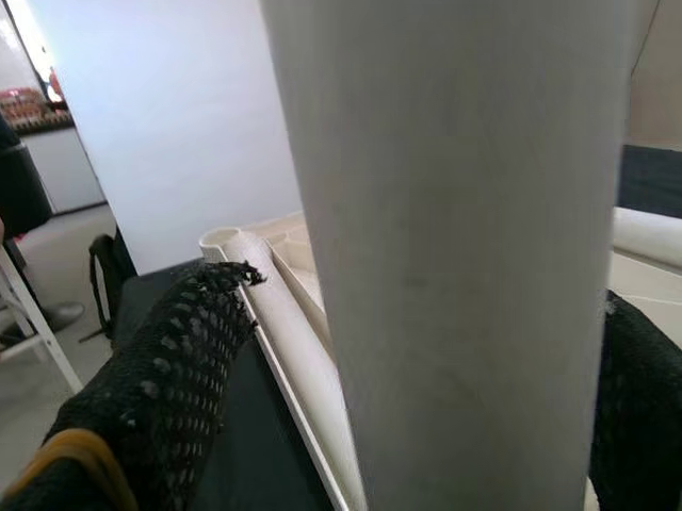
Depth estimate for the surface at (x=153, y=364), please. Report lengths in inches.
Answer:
Roughly 2.4 in
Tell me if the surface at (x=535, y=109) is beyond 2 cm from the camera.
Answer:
Yes
